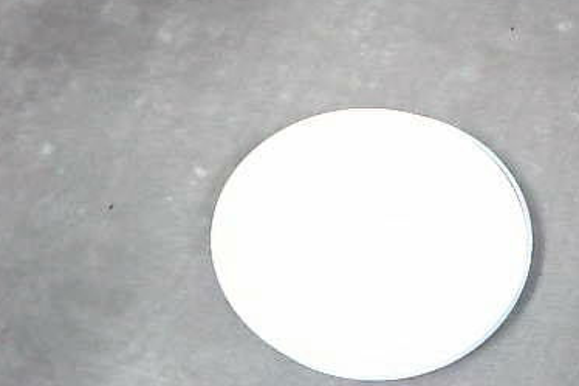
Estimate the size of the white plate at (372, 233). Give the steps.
True size ≈ 21.8 cm
Edges: (211, 244), (531, 244)
Apparent size = 531 − 211 = 320 px
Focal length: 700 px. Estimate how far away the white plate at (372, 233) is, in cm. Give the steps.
Distance = focal length × true size / apparent size = 700 × 21.8 / 320 = 47.7 cm
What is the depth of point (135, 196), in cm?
51.4
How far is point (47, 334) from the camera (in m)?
0.468
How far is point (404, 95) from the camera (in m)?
0.546
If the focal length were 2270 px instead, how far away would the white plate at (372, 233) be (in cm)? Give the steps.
Distance = focal length × true size / apparent size = 2270 × 21.8 / 320 = 154.6 cm
